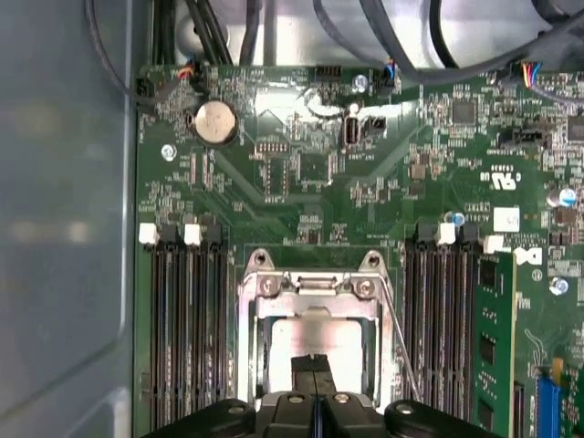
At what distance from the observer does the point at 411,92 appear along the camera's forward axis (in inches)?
7.05

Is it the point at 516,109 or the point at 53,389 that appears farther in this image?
the point at 516,109

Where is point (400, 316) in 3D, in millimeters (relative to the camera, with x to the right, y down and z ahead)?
(54, 46, 176)

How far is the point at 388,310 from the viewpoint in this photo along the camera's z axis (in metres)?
0.18

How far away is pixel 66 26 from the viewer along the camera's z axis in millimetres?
127

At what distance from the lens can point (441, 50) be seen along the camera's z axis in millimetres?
183

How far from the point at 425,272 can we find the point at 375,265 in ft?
0.08

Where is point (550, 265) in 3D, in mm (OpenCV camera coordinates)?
(130, 22, 178)

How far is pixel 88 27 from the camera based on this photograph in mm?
140

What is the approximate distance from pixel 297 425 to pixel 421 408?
0.04 metres

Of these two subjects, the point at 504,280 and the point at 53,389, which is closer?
the point at 53,389

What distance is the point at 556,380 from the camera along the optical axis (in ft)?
0.56

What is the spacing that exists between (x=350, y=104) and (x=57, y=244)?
13.3 centimetres

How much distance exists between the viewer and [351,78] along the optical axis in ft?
0.59

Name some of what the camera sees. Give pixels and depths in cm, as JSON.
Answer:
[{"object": "green board", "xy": [301, 174], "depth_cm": 17.9}, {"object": "cpu", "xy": [301, 333], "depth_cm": 17.1}]

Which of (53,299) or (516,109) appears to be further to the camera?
(516,109)

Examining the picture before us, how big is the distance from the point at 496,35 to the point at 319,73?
102 millimetres

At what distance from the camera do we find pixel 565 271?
178 millimetres
